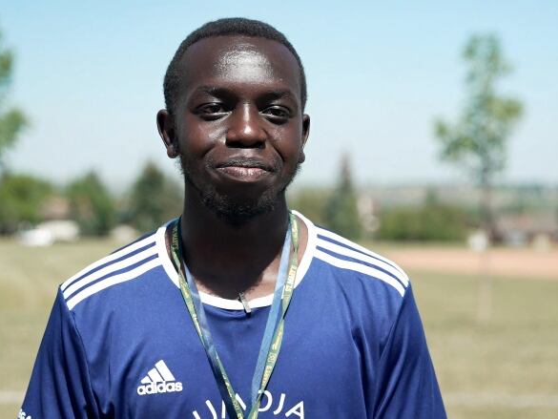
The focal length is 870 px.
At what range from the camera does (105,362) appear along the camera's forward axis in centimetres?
247

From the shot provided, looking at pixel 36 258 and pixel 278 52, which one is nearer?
pixel 278 52

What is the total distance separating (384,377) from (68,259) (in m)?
48.5

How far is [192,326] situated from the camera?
2.49m

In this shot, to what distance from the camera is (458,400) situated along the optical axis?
36.1 feet

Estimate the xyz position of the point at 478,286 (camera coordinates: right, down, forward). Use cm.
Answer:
(860, 333, 3750)

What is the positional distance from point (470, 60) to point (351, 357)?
18.6 meters

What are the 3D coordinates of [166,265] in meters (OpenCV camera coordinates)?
(-0.34, 0.17, 2.63)

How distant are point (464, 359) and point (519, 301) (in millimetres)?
18269

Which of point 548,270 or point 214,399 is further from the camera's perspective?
point 548,270

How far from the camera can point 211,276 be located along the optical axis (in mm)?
2608

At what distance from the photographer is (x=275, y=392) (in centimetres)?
245

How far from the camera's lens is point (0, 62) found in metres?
20.3

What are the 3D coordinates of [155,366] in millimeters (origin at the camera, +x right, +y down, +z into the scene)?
(-346, 440, 2446)

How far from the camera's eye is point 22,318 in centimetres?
1944

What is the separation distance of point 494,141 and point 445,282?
20930 mm

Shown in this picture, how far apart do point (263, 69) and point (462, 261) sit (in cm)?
5921

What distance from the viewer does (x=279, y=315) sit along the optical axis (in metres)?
2.48

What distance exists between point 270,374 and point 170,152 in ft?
2.48

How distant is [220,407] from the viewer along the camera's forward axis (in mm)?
2434

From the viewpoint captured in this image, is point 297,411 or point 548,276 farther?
point 548,276
